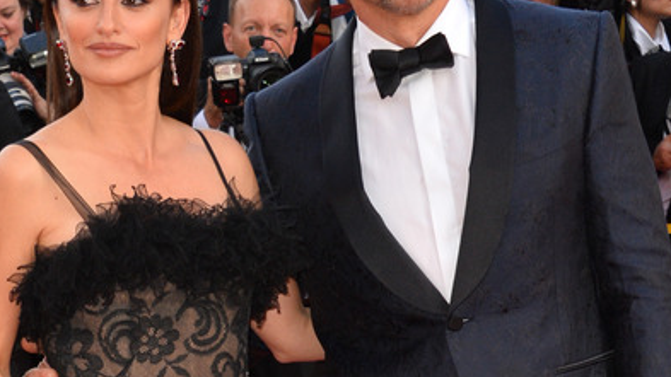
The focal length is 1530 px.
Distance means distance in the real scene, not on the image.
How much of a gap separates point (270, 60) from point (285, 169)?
2.26 meters

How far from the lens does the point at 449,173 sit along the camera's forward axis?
8.18 ft

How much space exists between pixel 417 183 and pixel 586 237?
0.28m

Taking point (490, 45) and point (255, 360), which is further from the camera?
point (255, 360)

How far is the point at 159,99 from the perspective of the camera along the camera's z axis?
282 centimetres

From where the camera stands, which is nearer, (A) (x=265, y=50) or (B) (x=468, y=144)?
(B) (x=468, y=144)

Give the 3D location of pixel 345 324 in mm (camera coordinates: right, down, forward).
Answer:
(16, 224, 2526)

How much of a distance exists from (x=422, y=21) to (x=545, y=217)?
403 mm

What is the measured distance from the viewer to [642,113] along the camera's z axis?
532 cm

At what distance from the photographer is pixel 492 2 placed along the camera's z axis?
257cm

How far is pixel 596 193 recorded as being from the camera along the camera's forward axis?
7.97 feet

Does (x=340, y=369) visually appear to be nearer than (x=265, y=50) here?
Yes

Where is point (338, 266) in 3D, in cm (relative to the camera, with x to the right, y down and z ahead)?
(1, 13, 253)

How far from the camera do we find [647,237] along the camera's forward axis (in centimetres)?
242

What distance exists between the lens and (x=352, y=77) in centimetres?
263

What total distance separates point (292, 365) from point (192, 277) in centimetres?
226

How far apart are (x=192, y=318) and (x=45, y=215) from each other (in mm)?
295

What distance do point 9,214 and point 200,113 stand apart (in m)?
2.66

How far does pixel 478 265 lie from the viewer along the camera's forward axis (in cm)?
239

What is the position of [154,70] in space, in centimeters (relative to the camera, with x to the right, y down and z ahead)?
(-32, -21, 267)

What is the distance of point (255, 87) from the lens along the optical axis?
4.85 meters
